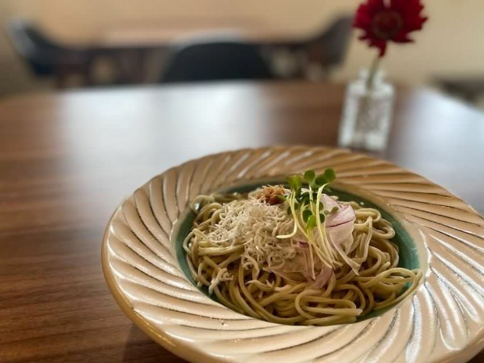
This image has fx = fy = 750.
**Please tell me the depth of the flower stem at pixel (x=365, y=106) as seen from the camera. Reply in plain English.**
From where the picture was taken, the flower stem at pixel (x=365, y=106) is about 712 mm away.

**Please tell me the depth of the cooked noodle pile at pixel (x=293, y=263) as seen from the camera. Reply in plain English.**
From where the picture was taken, the cooked noodle pile at pixel (x=293, y=263) is about 505 mm away.

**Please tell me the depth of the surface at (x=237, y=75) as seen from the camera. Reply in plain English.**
From where the picture was taken, the surface at (x=237, y=75) is about 1030 mm away.

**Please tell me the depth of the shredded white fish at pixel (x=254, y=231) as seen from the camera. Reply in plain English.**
From where the picture was taken, the shredded white fish at pixel (x=254, y=231) is about 508 mm away.

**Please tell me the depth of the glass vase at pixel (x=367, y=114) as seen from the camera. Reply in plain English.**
From where the picture was taken, the glass vase at pixel (x=367, y=114) is about 715 mm away.

